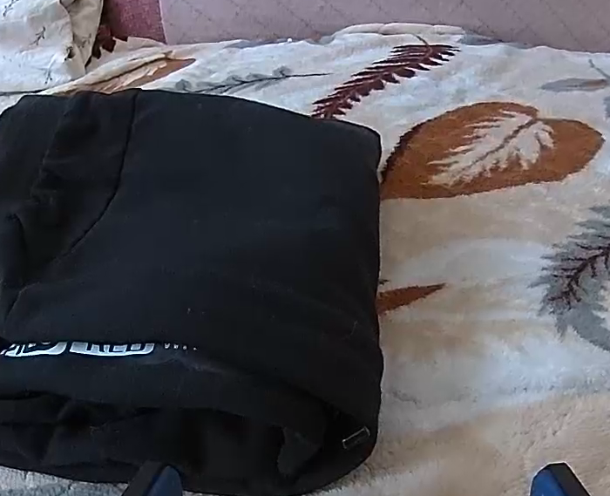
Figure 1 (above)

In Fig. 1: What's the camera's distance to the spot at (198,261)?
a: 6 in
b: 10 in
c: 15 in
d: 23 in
a: 6 in
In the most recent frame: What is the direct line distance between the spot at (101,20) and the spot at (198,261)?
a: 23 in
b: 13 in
a: 23 in
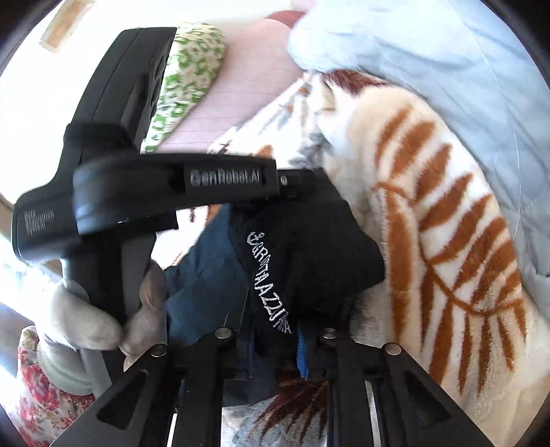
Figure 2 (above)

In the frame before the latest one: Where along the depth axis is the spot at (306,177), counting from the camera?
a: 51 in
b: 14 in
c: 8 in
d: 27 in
c: 8 in
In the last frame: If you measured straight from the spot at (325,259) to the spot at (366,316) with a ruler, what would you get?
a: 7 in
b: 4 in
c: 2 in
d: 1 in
c: 2 in
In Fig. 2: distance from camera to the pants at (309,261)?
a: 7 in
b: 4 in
b: 4 in
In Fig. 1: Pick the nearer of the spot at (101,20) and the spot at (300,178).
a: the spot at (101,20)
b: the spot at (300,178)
b: the spot at (300,178)
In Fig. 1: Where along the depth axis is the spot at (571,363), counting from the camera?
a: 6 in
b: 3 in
a: 6 in
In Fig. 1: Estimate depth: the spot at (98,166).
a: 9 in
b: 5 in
a: 9 in
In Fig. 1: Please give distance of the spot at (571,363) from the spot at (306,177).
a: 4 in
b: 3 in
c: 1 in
a: 4 in
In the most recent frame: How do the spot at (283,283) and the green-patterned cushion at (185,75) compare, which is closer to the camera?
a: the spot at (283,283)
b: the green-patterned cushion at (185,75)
a: the spot at (283,283)
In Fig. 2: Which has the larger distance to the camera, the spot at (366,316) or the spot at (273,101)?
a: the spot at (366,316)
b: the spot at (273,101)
b: the spot at (273,101)
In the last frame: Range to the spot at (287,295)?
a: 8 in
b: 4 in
b: 4 in
